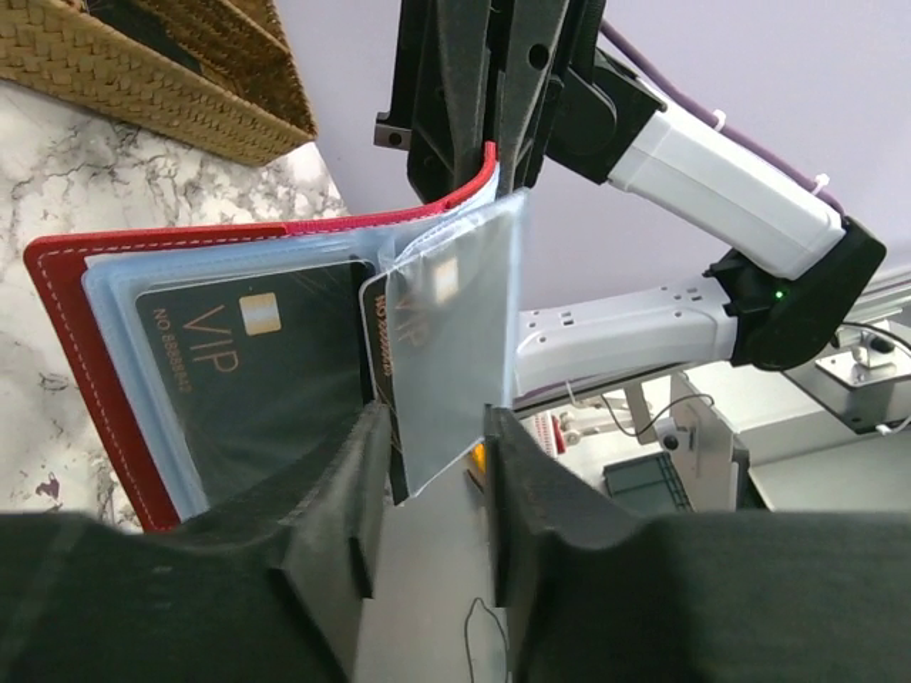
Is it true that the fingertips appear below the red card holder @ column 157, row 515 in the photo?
no
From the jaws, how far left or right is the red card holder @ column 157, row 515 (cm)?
left by 7.3 centimeters
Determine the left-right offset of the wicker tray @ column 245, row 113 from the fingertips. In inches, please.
left by 5.5 inches
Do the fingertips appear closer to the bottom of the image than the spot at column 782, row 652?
no
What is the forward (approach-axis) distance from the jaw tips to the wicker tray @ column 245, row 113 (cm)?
28.3 centimeters
